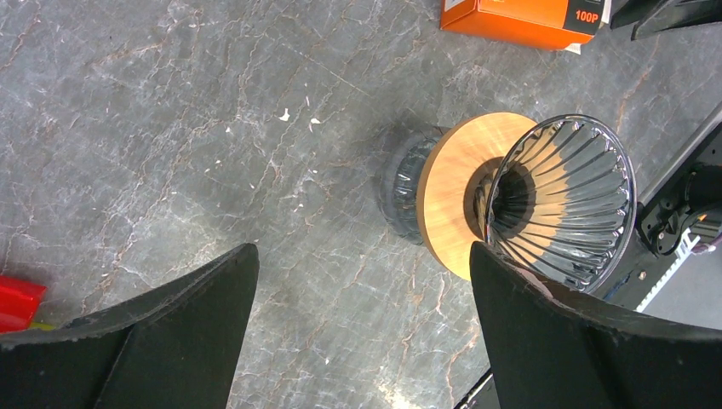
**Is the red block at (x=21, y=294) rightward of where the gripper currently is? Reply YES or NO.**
NO

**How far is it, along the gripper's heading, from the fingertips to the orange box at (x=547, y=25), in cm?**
23.3 centimeters

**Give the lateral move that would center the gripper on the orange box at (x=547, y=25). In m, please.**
right 0.157 meters

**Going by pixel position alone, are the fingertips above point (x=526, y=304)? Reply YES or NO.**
YES

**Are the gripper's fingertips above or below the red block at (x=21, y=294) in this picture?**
above

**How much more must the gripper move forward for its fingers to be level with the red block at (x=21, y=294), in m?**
0.030 meters

